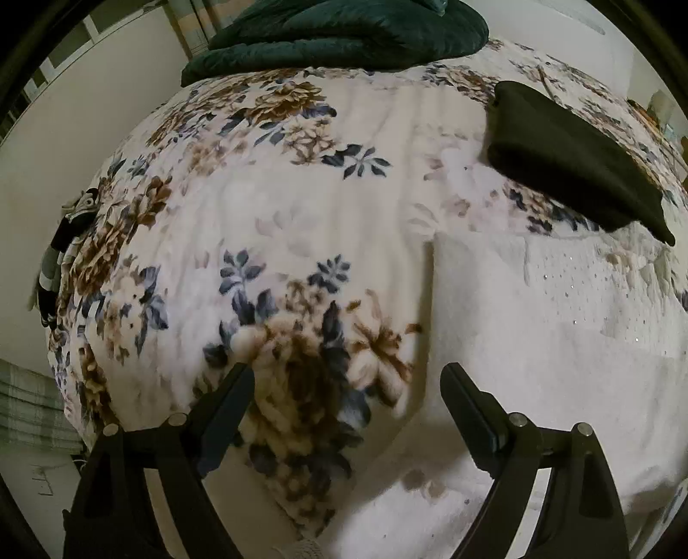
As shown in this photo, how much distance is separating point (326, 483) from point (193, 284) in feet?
0.714

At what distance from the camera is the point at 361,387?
7.05 inches

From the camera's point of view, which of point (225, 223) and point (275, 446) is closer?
point (275, 446)

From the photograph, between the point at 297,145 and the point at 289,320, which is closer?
the point at 289,320

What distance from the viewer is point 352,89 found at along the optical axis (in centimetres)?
36.3

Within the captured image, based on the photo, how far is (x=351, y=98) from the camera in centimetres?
34.7

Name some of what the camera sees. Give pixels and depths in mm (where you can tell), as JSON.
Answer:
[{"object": "folded black garment", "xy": [572, 158]}, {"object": "white garment", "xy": [559, 344], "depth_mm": 159}, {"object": "striped black-and-white cloth", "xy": [51, 259]}, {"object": "cream floral blanket", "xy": [275, 181], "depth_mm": 278}]

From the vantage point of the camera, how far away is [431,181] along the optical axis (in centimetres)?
25.1

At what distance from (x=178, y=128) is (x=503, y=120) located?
0.617 metres

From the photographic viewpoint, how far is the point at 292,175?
0.913 ft

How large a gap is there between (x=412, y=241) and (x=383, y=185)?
7.6 cm

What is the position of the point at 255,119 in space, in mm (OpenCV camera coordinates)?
(-152, -285, 355)

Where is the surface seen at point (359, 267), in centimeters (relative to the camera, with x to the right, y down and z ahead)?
(1.1, -1.9, 21.8)

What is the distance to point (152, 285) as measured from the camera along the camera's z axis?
24.1 centimetres

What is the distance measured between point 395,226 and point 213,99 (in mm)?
579

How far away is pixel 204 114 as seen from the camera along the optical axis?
41.6cm

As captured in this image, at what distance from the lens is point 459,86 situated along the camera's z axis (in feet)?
1.147

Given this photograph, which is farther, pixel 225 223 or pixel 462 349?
pixel 225 223
